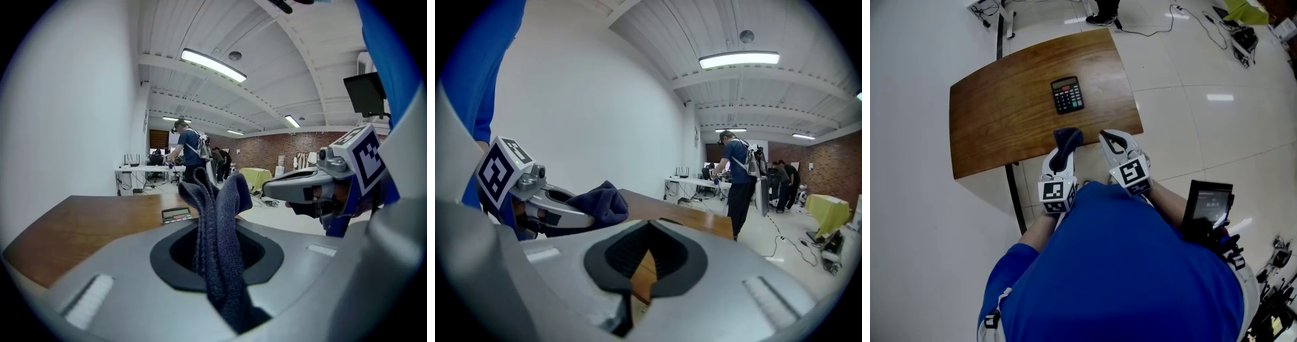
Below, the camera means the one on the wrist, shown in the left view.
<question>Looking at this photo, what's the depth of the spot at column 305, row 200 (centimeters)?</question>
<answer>10.1 cm</answer>
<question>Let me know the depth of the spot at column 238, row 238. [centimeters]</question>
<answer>6.9 cm</answer>
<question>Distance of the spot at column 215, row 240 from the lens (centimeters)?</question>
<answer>6.5 cm</answer>
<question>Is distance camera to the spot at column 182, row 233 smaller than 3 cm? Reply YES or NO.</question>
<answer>NO</answer>
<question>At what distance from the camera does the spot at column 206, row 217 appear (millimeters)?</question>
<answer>83 mm</answer>
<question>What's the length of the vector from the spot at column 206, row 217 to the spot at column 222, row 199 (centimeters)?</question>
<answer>2.3 cm</answer>
